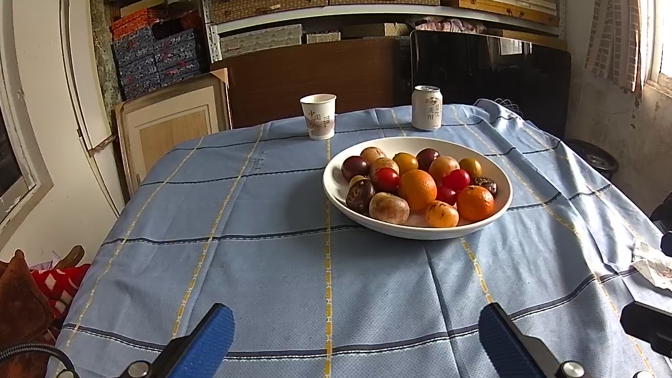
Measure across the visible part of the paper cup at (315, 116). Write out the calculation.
Real span ≈ 6.0 cm
Endpoints: (304, 116), (334, 116)
Span in the image = 334 - 304 = 30 px
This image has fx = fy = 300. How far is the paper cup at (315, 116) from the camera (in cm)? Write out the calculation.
Distance from the camera = focal length · real span / span in the image = 300 · 6.0 / 30 = 60.0 cm
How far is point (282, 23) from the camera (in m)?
1.178
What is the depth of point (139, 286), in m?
0.289
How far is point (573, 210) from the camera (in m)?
0.347
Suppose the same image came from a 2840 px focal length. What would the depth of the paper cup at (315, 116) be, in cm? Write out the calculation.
Distance from the camera = focal length · real span / span in the image = 2840 · 6.0 / 30 = 568.0 cm
